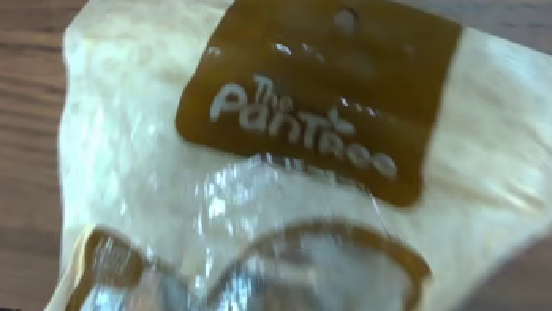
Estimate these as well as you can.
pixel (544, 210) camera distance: 140 mm
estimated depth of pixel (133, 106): 149 mm
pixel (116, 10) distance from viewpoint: 156 mm
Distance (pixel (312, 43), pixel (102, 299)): 104 mm
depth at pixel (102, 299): 164 mm
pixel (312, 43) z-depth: 149 mm
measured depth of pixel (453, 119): 144 mm
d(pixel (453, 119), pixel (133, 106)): 91 mm
